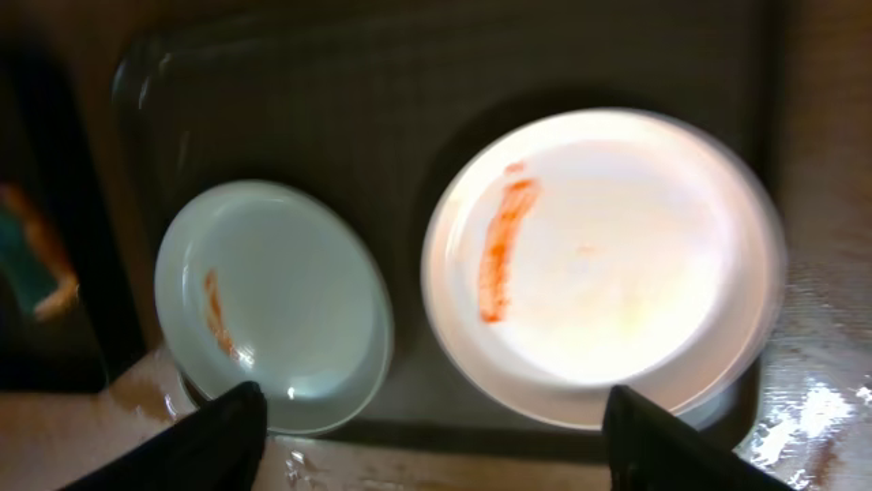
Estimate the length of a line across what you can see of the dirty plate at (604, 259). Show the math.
Real span: about 20.5 cm
Opposite edges: (425, 301), (778, 233)
Span in pixels = sqrt((778 - 425)^2 + (301 - 233)^2) = 359 px
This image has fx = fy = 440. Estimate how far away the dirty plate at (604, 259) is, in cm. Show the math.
Distance from the camera = focal length * real span / span in pixels = 440 * 20.5 / 359 = 25.1 cm
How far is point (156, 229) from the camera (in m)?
0.350
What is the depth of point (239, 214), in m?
0.325
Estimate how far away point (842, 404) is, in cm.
25.4
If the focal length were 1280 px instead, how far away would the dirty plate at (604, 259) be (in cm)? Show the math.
Distance from the camera = focal length * real span / span in pixels = 1280 * 20.5 / 359 = 73.1 cm
